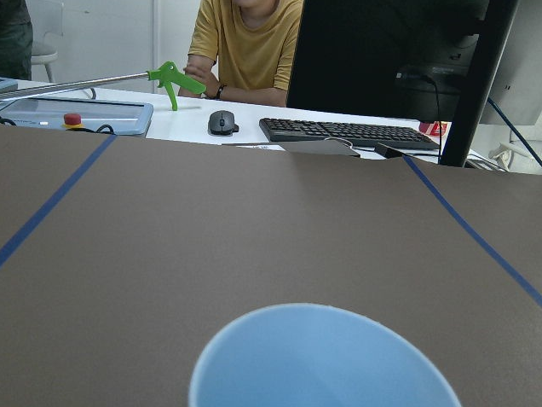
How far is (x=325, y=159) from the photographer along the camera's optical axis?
53.8cm

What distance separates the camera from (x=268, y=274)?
300 millimetres

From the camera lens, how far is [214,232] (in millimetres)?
344

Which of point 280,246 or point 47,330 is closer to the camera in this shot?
point 47,330

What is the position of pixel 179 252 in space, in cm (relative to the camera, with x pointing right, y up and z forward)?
(-7.3, -3.9, 31.2)

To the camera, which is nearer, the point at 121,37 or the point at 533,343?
the point at 533,343

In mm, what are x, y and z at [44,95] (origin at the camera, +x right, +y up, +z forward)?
(-500, 238, 865)

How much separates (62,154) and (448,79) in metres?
0.588

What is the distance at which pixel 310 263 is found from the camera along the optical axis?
320 mm

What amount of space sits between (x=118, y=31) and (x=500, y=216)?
208.8 cm

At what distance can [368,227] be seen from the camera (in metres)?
0.387

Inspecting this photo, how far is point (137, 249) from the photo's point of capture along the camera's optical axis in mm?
307

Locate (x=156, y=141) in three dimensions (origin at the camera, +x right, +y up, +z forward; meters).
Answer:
(-0.152, 0.083, 0.521)

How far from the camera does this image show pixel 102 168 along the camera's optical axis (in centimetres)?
43.0

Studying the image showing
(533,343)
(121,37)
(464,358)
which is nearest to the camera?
(464,358)

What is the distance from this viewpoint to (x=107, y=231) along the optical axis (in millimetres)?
325

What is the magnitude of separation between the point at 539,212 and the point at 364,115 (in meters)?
0.296

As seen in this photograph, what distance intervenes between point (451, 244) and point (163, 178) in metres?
0.302

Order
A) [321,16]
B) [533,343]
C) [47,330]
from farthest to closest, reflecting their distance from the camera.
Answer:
[321,16]
[533,343]
[47,330]

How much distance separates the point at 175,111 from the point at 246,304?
0.828 m

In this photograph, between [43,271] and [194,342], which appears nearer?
[194,342]

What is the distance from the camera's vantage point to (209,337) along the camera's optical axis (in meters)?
0.237

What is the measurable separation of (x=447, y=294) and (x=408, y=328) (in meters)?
0.061
